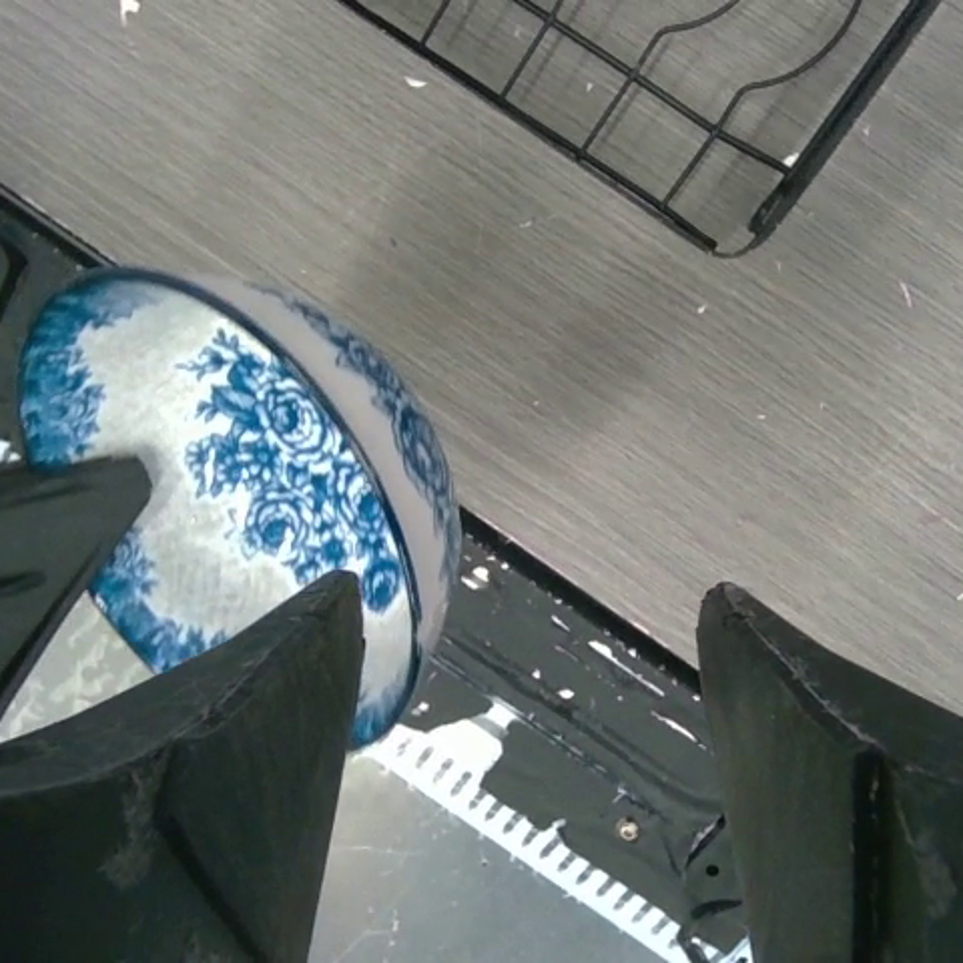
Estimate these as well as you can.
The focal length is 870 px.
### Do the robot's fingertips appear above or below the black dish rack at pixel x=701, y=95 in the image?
below

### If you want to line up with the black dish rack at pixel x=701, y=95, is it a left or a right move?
right

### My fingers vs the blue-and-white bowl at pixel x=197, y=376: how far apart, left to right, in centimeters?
left: 8.1

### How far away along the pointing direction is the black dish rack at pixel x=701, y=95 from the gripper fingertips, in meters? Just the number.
0.240

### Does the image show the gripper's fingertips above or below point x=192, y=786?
above

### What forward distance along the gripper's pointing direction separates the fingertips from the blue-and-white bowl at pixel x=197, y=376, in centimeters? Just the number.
7.5

